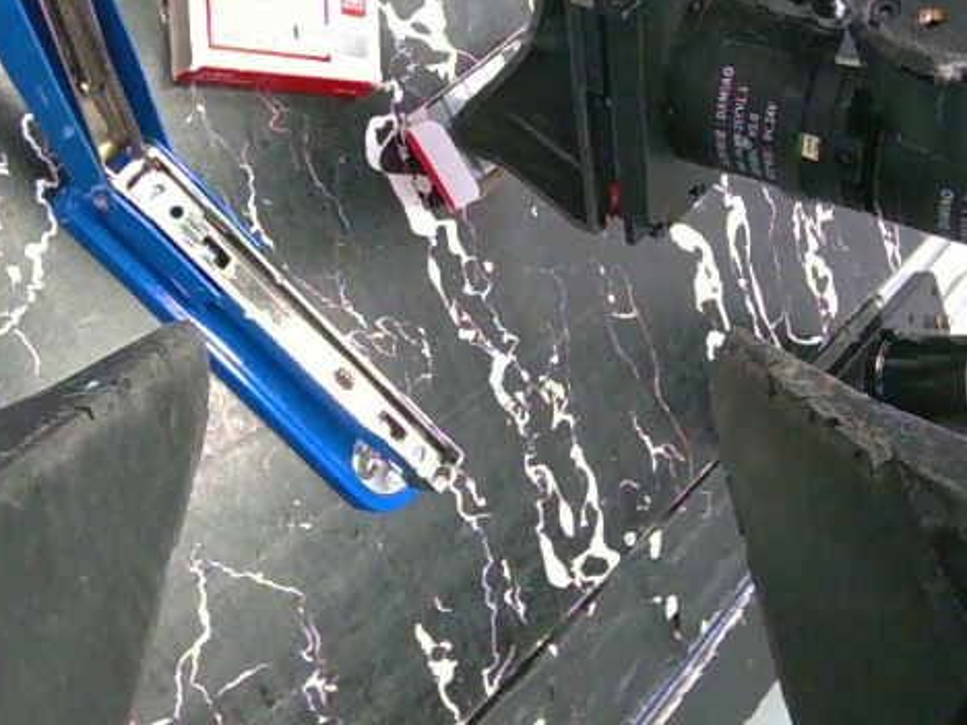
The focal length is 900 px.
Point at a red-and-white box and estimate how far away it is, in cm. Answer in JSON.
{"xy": [271, 17], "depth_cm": 28.0}
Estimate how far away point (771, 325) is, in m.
0.480
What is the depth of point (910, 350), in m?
0.526
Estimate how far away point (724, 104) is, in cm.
22.5
